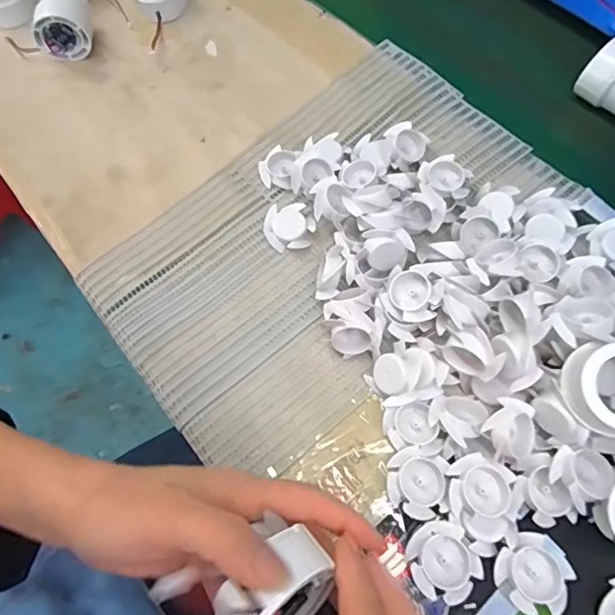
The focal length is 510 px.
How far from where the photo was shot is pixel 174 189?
43.5cm

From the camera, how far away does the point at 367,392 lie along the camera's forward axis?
36.6 centimetres

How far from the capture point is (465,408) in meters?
0.35

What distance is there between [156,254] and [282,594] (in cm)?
27.3

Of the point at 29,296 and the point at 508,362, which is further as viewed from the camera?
the point at 29,296

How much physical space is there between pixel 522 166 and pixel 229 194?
0.24 m

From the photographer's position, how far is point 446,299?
342 millimetres

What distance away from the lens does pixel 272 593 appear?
0.22 meters

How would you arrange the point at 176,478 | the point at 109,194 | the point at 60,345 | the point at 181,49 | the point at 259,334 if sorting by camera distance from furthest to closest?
the point at 60,345 > the point at 181,49 > the point at 109,194 > the point at 259,334 > the point at 176,478

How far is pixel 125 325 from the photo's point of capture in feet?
1.26

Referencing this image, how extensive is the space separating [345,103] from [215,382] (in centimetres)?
27.6

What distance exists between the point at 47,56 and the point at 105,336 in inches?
31.17

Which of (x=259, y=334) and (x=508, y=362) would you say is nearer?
(x=508, y=362)

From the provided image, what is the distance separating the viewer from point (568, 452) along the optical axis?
323mm

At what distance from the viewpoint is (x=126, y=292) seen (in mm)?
395

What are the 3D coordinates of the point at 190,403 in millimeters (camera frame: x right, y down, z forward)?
(-83, 67, 364)

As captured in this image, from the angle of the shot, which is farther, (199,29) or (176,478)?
(199,29)

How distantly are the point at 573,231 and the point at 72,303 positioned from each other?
1139 mm

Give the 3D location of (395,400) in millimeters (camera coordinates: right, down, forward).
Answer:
(57, 61, 350)

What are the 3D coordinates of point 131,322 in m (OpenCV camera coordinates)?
(-0.134, 0.010, 0.386)

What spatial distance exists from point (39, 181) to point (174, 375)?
22.6 centimetres

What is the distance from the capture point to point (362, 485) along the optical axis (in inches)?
13.53

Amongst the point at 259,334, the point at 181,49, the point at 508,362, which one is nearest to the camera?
the point at 508,362
